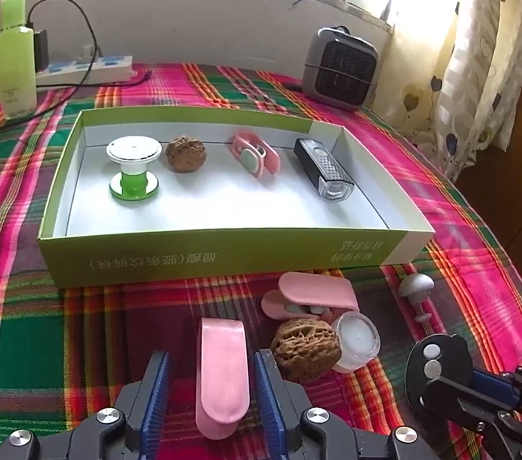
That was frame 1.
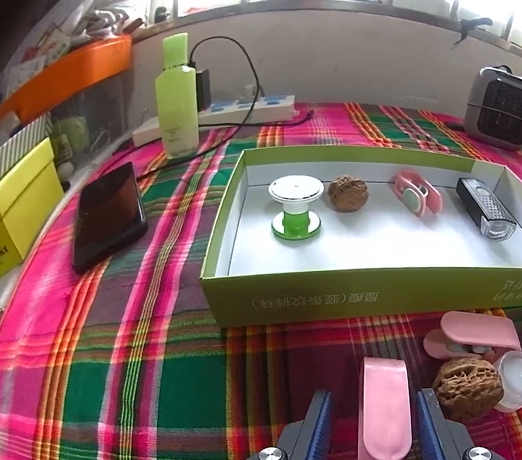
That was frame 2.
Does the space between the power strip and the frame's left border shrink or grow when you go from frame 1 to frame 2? Grow.
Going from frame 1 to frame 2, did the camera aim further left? Yes.
